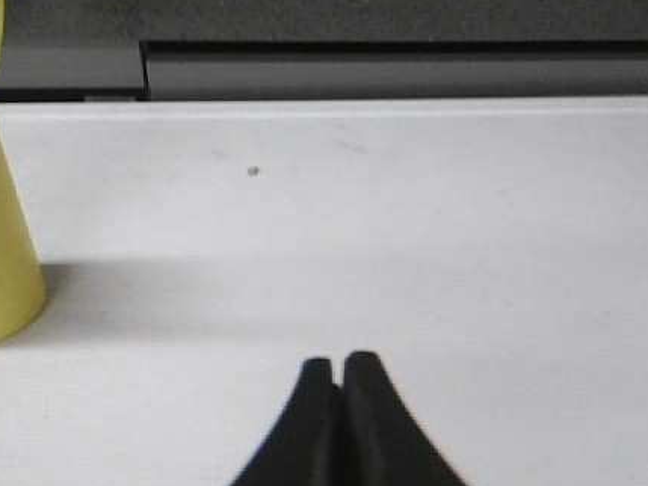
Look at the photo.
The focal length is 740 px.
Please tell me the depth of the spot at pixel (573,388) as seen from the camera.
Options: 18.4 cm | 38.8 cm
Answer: 38.8 cm
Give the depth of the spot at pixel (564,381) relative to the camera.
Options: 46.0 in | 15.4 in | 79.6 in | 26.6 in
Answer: 15.4 in
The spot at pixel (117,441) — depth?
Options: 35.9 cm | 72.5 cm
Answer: 35.9 cm
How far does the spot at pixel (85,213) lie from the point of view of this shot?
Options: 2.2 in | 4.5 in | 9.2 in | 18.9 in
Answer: 18.9 in
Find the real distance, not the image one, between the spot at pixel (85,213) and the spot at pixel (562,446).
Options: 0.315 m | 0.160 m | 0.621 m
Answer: 0.315 m
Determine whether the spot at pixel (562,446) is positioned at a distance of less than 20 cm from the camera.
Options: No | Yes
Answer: No
